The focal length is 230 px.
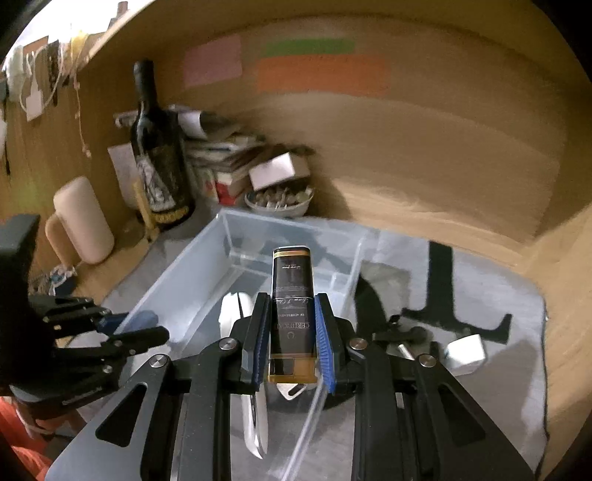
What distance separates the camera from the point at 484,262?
0.251m

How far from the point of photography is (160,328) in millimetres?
155

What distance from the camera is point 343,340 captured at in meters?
0.081

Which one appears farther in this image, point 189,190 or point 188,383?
point 189,190

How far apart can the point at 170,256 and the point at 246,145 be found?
198 mm

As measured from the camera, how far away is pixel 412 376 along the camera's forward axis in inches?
2.40

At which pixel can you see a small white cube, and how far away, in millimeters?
[467, 352], 148 millimeters

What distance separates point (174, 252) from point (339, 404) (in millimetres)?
289

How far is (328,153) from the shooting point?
0.340 metres

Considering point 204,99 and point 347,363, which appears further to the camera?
point 204,99

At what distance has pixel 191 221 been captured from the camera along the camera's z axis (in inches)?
12.62

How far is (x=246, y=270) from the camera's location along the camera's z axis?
282 mm

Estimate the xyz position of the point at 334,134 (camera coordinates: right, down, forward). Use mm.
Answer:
(68, -170, 317)

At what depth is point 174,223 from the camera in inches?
12.25

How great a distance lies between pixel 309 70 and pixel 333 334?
13.68 inches

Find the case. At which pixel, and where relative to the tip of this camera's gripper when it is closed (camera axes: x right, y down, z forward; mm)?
(292, 296), offset (0, -11, -15)

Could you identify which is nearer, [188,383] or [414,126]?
[188,383]

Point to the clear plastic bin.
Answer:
(192,273)

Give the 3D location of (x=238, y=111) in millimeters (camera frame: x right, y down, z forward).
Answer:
(-94, -243, 354)

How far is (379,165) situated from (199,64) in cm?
38.8
